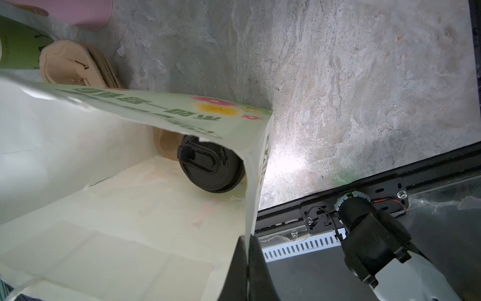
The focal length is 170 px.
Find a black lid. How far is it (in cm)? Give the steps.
Pixel: (213, 166)
Edge pixels: (177, 152), (241, 180)
Apparent size = sqrt((241 - 177)^2 + (180 - 152)^2) = 70 px
Actual size ≈ 8.2 cm
Depth = focal length * actual size / apparent size = 170 * 8.2 / 70 = 19.9 cm
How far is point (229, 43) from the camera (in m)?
0.303
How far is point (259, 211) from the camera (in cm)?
38.3
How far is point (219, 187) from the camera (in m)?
0.201
